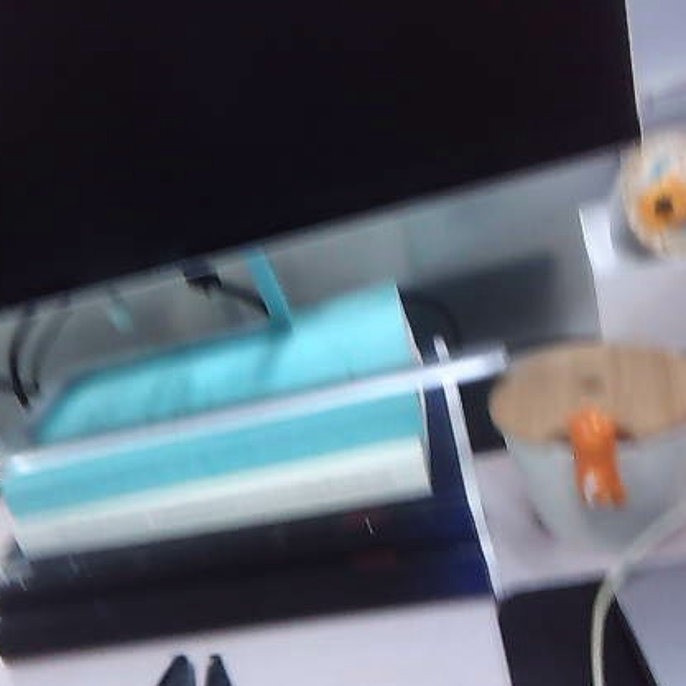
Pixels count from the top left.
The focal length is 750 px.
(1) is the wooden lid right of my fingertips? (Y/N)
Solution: Y
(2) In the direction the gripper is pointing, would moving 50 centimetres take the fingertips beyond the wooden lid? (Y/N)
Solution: Y
